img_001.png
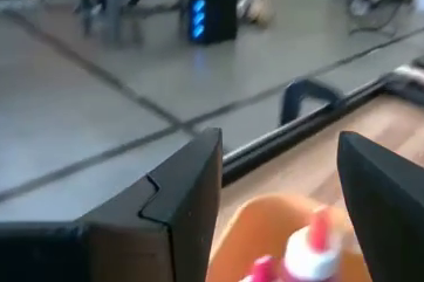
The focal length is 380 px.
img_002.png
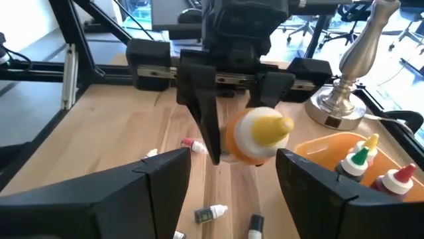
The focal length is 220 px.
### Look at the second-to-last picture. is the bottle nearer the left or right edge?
Right.

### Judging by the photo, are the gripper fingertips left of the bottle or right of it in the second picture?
Left.

